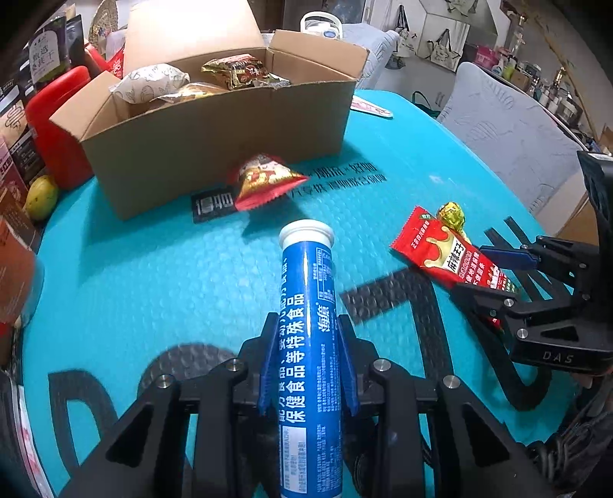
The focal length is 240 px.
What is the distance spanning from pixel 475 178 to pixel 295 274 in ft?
0.997

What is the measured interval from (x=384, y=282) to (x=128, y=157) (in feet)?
0.658

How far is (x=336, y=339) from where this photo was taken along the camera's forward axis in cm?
9.9

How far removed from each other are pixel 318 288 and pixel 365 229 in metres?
0.088

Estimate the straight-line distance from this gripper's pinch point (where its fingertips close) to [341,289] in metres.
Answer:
0.031

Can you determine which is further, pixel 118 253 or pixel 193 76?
pixel 193 76

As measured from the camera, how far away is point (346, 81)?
0.158 m

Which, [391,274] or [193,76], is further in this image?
[193,76]

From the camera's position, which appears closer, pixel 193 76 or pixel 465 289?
pixel 465 289

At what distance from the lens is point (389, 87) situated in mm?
1618

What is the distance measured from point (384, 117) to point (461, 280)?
0.982 feet

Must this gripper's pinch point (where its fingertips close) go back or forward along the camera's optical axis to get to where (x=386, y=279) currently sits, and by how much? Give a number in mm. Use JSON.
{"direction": "forward", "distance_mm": 22}

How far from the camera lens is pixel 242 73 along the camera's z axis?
20.9 cm

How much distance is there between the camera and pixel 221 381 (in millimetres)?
67

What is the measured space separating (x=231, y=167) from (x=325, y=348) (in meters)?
0.161

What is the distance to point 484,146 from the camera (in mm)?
433

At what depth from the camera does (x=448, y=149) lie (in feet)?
0.931

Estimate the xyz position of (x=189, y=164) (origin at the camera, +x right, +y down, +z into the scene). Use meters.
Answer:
(-0.090, -0.074, 0.156)

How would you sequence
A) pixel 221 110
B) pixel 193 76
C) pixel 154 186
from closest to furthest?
pixel 221 110
pixel 154 186
pixel 193 76

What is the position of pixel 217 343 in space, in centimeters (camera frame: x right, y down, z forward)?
(-4.9, 4.7, 11.9)

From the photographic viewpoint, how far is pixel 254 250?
0.155m

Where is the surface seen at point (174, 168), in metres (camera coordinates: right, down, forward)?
(-0.101, -0.070, 0.151)

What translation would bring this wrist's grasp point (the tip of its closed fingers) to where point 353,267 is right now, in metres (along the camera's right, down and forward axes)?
(0.032, -0.029, 0.024)

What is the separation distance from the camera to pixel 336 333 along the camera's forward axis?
101 mm

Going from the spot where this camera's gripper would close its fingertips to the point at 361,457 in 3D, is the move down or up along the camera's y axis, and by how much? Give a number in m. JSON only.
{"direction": "down", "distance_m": 0.070}

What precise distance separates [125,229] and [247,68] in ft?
0.763

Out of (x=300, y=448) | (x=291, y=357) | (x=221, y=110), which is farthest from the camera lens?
(x=221, y=110)
